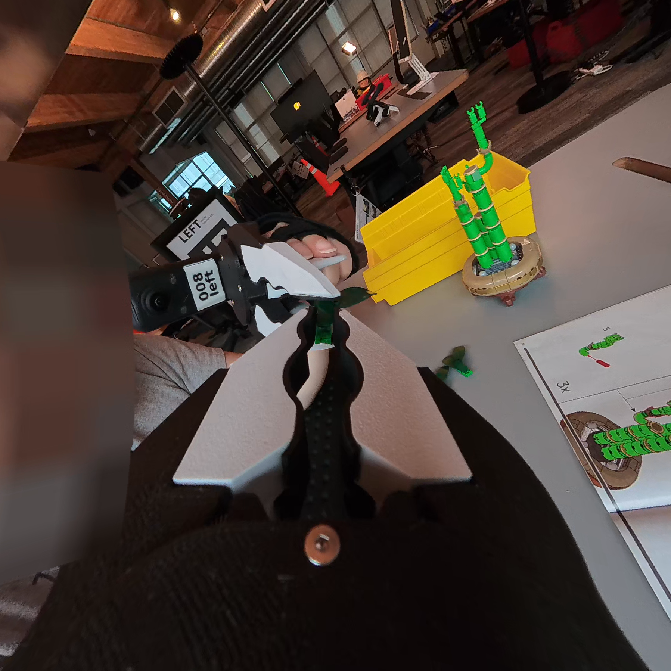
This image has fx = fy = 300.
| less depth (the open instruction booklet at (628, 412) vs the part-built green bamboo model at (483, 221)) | The open instruction booklet. |
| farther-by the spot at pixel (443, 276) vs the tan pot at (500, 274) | 149 mm. |
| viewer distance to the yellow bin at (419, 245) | 504 mm. |
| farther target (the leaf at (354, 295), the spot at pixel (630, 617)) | The spot at pixel (630, 617). |
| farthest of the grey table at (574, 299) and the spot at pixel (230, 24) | The spot at pixel (230, 24). |
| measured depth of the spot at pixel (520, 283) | 394 mm. |
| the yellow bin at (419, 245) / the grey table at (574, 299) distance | 226 mm. |
